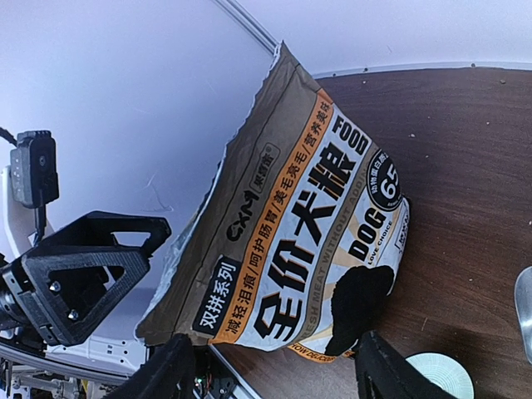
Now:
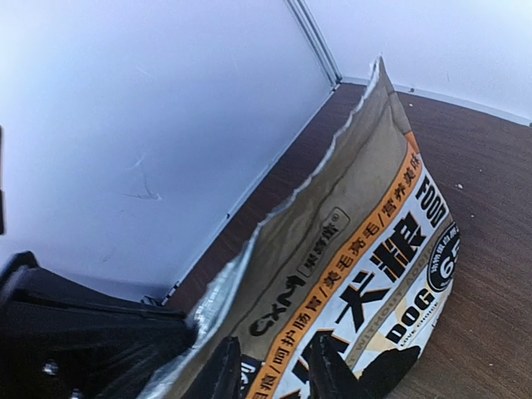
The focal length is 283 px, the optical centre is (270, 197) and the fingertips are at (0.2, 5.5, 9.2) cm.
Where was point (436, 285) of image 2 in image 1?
[383, 205]
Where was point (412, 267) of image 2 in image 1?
[351, 187]
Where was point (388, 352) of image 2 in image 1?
[357, 268]
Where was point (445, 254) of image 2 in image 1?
[381, 177]
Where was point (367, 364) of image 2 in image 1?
[339, 278]
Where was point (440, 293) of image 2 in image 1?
[390, 212]
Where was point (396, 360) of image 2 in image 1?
[368, 278]
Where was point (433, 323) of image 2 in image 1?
[397, 244]
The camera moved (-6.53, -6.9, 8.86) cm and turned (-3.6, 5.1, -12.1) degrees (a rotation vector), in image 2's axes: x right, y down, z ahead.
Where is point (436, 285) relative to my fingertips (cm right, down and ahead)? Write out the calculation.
Match in image 1: (383, 205)
Lens distortion: too large to triangulate
Depth ≈ 22.2 cm
Right of the camera ≈ 15.5 cm
Down from the camera ≈ 8.1 cm
From the fingertips = (right, down, depth) - fingertips = (15.5, 8.1, 22.2) - (0.2, 5.5, 9.2) = (15.3, 2.6, 13.0) cm
Is that point where the fingertips would close? no
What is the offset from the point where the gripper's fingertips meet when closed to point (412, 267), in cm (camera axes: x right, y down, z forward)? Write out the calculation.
Match in image 1: (351, 187)
Lens distortion: too large to triangulate
Depth ≈ 20.3 cm
Right of the camera ≈ 11.5 cm
Down from the camera ≈ 5.6 cm
From the fingertips = (right, down, depth) - fingertips = (11.5, 5.6, 20.3) - (0.2, 5.5, 9.2) = (11.3, 0.1, 11.1) cm
Is that point where the fingertips would close? no
